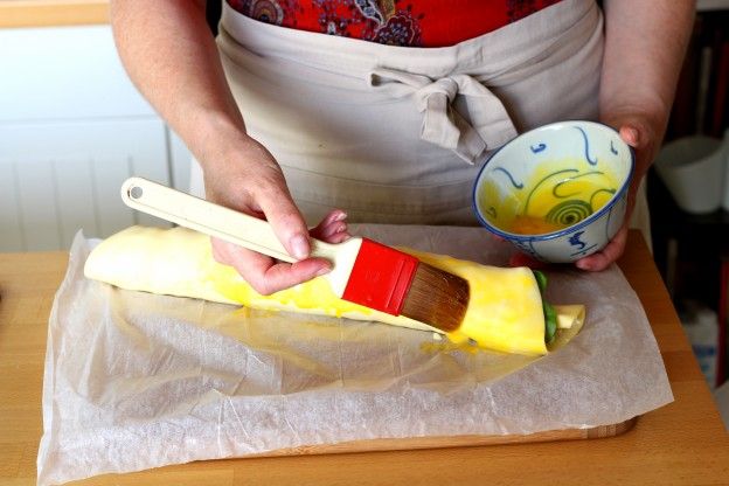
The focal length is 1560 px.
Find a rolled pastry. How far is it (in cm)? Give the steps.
Location: (217, 283)
Endpoints: (88, 258), (578, 321)
Size in pixels = √((578 - 88)² + (321 - 258)²) = 494 px
Actual size ≈ 33.1 cm
Distance = focal length · actual size / size in pixels = 1560 · 33.1 / 494 = 104.5 cm
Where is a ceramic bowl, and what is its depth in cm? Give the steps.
Location: (556, 189)
Endpoints: (478, 217), (633, 161)
Size in pixels = √((633 - 478)² + (217 - 161)²) = 165 px
Actual size ≈ 11.4 cm
Distance = focal length · actual size / size in pixels = 1560 · 11.4 / 165 = 107.8 cm
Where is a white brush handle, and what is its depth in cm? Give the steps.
Location: (231, 227)
Endpoints: (122, 187), (351, 266)
Size in pixels = √((351 - 122)² + (266 - 187)²) = 242 px
Actual size ≈ 14.6 cm
Distance = focal length · actual size / size in pixels = 1560 · 14.6 / 242 = 94.1 cm
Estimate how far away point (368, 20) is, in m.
1.109
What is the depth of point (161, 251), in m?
1.070
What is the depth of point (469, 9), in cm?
111.7
